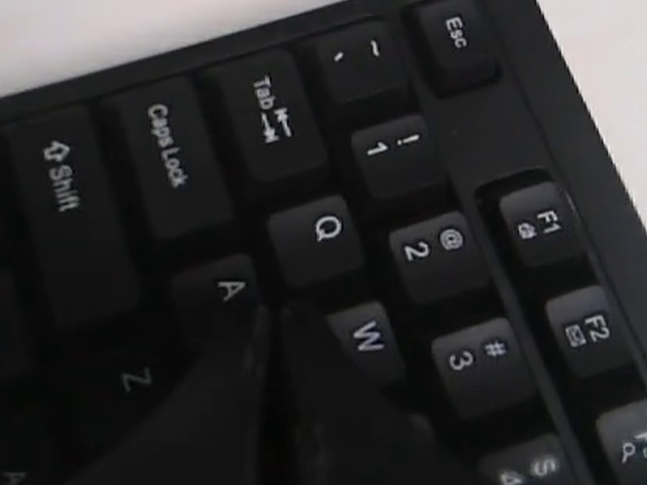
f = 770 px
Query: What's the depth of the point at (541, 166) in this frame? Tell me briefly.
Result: 13.9 cm or so.
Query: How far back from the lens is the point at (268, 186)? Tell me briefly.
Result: 13.0 cm, roughly.
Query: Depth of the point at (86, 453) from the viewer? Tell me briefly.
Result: Close to 11.9 cm.
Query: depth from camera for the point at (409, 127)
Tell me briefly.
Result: Roughly 13.5 cm.
